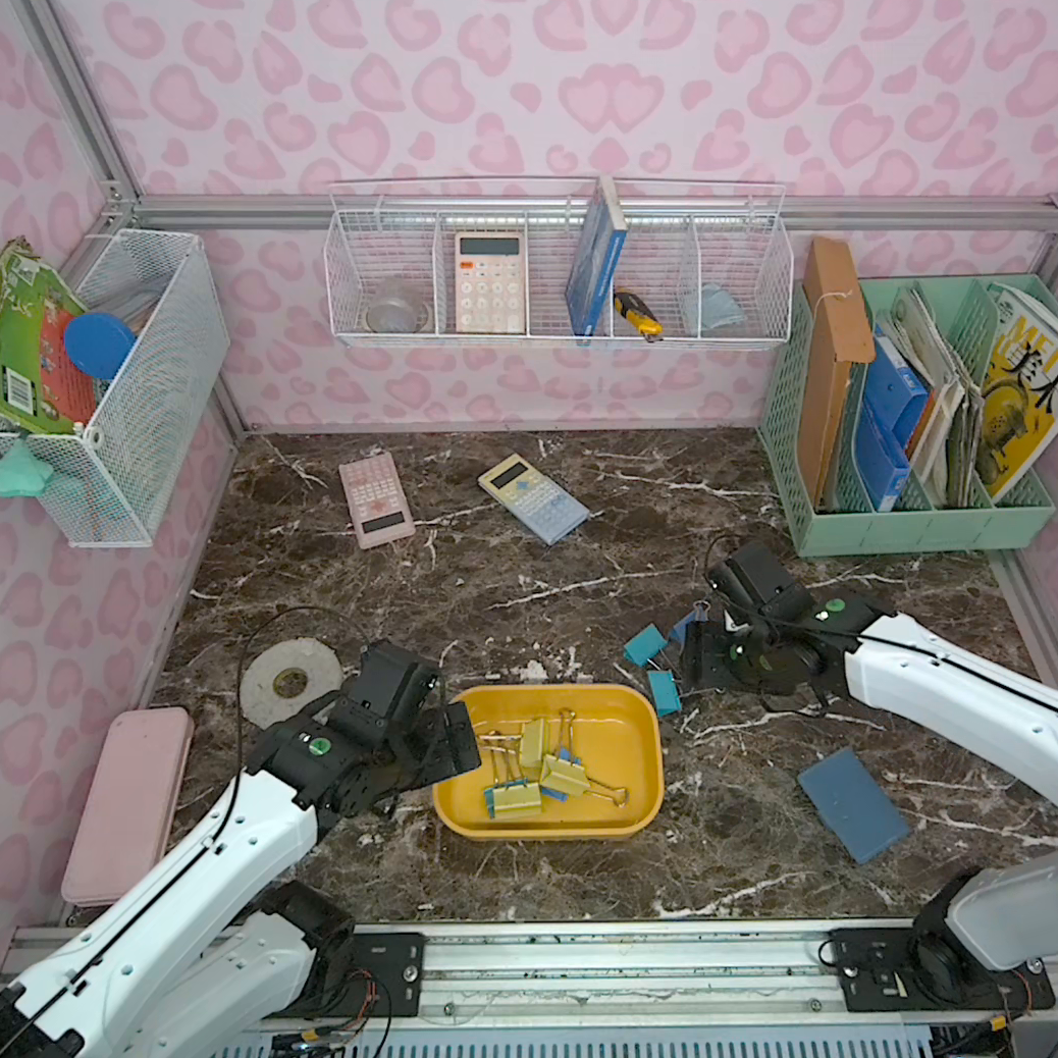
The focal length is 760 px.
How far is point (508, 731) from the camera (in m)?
0.905
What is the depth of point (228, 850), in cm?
49.7
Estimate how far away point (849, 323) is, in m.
0.867
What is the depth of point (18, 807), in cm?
79.4
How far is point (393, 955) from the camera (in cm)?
75.5
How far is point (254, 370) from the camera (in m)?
1.189
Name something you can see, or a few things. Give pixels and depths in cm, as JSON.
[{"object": "yellow plastic storage box", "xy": [548, 770], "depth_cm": 84.3}, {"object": "blue folder in organizer", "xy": [891, 400], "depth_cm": 98.9}, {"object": "white wire side basket", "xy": [112, 482], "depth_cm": 74.4}, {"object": "green plastic file organizer", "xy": [899, 416], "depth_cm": 97.7}, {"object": "pink pencil case", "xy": [135, 785], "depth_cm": 85.9}, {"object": "blue book in basket", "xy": [594, 268], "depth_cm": 90.5}]
